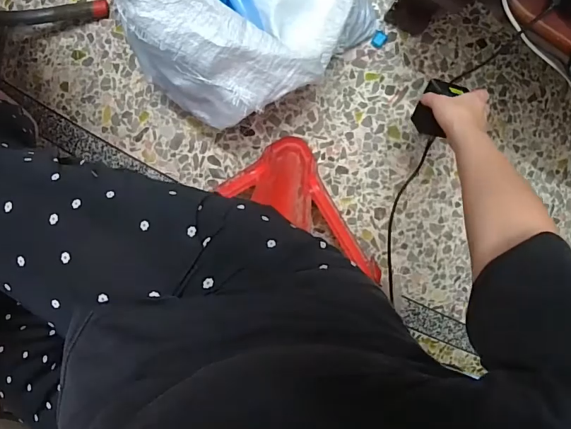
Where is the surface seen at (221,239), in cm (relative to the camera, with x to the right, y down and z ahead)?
(-4.7, 1.8, 31.5)

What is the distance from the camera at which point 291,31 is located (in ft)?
1.93

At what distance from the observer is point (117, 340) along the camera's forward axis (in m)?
0.27

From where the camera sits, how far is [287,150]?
2.549ft

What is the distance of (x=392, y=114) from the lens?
0.78 meters

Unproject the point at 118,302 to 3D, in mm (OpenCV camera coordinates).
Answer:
(-119, 64, 289)

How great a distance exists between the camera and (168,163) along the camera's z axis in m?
0.82

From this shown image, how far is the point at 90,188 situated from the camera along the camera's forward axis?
1.047 ft

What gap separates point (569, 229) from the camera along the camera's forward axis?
83.4 centimetres

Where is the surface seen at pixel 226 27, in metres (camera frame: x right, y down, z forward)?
(-0.071, -0.214, 0.467)

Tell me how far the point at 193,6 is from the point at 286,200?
0.29 metres

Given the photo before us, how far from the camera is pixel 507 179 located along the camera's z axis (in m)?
0.35

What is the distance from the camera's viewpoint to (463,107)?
1.624 ft
